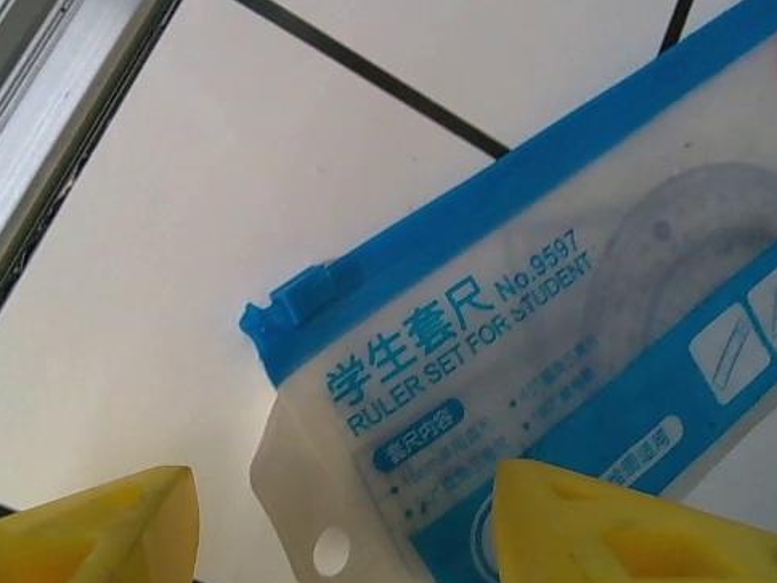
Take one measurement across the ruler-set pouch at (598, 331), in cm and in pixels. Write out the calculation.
Physical size ≈ 8.3 cm
Opposite edges: (494, 164), (694, 486)
Size in pixels = √((694 − 494)² + (486 − 164)²) = 379 px
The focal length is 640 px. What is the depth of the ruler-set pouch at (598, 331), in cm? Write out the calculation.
Depth = focal length × physical size / size in pixels = 640 × 8.3 / 379 = 14.0 cm
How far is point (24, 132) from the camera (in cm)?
10.7
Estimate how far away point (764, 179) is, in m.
0.147
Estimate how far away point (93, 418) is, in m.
0.106
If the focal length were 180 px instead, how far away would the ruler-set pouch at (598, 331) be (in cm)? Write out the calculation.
Depth = focal length × physical size / size in pixels = 180 × 8.3 / 379 = 3.9 cm
